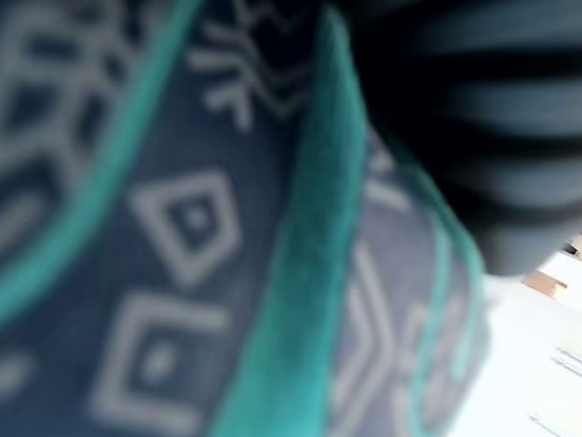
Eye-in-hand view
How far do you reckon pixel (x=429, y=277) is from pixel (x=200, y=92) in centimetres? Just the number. 5
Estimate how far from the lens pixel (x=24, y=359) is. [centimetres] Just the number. 5
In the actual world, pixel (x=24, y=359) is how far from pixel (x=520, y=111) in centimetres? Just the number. 9
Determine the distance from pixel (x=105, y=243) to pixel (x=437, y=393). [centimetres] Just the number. 7
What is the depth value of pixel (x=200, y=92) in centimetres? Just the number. 5
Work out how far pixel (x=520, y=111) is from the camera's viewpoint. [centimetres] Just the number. 6
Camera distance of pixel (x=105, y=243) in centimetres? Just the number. 5
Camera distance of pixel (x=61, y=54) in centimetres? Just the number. 5
